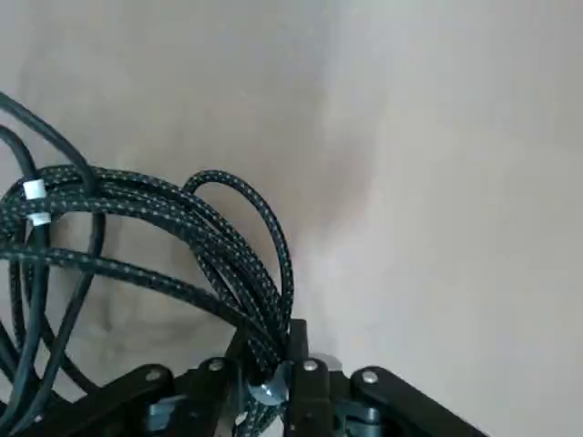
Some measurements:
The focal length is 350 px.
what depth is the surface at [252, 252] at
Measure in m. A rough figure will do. Roughly 0.14 m
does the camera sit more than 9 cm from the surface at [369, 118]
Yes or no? Yes
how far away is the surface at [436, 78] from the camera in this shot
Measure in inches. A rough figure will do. Roughly 7 in
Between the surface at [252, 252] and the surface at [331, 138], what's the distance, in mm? Roughly 86 mm
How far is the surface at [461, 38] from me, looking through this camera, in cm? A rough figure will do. Roughly 18 cm
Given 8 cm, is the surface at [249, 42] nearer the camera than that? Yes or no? No
